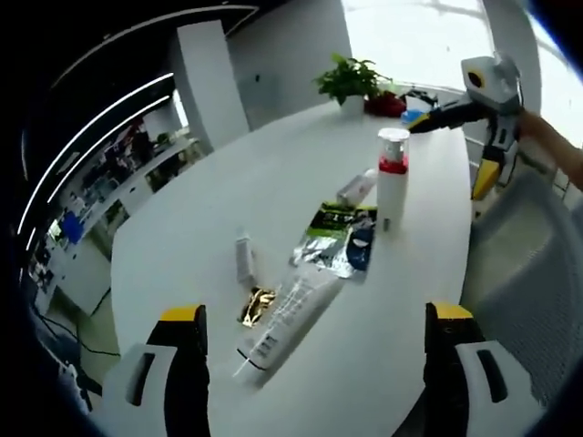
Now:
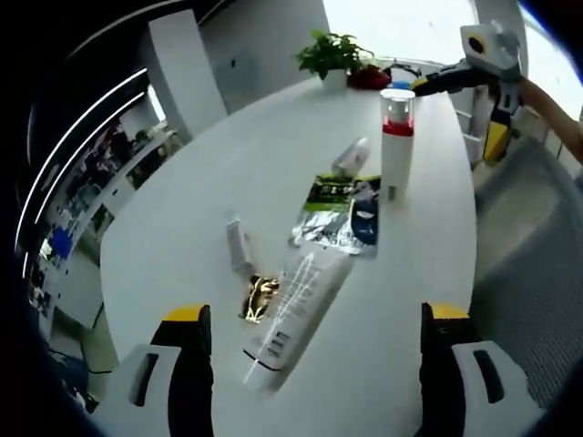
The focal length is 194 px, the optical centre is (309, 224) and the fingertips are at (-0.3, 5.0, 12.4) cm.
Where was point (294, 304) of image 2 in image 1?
[285, 315]
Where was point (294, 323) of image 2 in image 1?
[283, 331]
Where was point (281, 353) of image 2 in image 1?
[268, 355]
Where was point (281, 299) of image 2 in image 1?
[274, 309]
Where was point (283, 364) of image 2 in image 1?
[269, 364]
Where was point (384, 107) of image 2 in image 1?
[382, 147]
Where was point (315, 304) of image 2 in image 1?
[304, 317]
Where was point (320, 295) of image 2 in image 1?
[309, 309]
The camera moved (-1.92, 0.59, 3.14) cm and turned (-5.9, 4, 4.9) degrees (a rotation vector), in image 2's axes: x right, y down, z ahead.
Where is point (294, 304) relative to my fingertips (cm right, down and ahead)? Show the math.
Same point in image 1: (285, 315)
Lens distortion: small
Corrected for the turn = (285, 315) rotated by (5.9, -4, -4.9) degrees = (279, 295)
Disparity in x = 279 - 294 = -15 px
Pixels from centre = 279 - 309 = -30 px
Depth = (focal length * move right - pixels from centre * move ahead) / disparity = (194 * (-1.92) - (-30) * 3.14) / (-15) = (-372.48 - (-94.2)) / (-15) = -278.28 / (-15) = 18.6 cm
Right of the camera ≈ -1.6 cm
Down from the camera ≈ 8.1 cm
From the fingertips = (right, down, depth) - fingertips = (-1.6, 8.1, 18.6) - (-0.3, 5.0, 12.4) = (-1.3, 3.1, 6.2) cm
Would the fingertips close on that exact spot? no
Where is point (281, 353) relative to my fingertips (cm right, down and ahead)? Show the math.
Same point in image 1: (268, 355)
Lens distortion: too large to triangulate
Estimated depth ≈ 15.6 cm
Right of the camera ≈ -2.7 cm
Down from the camera ≈ 12.5 cm
From the fingertips = (right, down, depth) - fingertips = (-2.7, 12.5, 15.6) - (-0.3, 5.0, 12.4) = (-2.4, 7.5, 3.2) cm
Would the fingertips close on that exact spot? no
